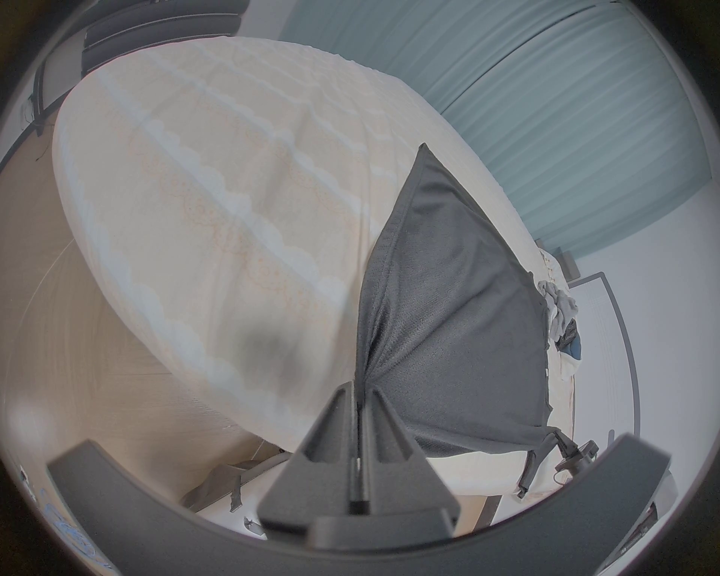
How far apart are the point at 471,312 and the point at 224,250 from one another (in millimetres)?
221

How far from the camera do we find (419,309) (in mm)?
149

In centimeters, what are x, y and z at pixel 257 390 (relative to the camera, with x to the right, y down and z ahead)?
(-5.2, 5.3, 8.6)

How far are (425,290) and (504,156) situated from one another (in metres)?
1.626

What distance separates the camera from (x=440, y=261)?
185 millimetres

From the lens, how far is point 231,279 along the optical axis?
91 mm

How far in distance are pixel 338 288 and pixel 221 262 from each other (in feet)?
0.229

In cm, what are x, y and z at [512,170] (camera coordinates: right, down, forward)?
(113.2, -87.1, 106.3)

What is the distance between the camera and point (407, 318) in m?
0.140

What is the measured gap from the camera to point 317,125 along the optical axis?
0.552 ft

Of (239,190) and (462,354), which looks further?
(462,354)

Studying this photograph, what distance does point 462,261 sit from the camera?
0.207m

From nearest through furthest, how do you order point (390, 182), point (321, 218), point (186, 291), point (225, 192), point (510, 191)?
point (186, 291) → point (225, 192) → point (321, 218) → point (390, 182) → point (510, 191)

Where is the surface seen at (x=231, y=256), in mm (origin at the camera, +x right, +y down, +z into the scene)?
(-69, -17, 94)

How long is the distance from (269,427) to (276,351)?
0.153 feet

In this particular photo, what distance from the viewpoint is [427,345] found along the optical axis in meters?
0.145

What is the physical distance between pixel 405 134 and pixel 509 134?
4.504ft

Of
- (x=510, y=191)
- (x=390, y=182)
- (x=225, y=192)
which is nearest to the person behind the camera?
(x=225, y=192)

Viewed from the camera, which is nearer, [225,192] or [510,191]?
[225,192]

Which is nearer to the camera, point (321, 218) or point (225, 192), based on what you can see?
point (225, 192)

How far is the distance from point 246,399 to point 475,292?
0.234 metres

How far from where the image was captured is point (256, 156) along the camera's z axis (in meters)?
0.118

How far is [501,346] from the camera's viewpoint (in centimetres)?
21.2
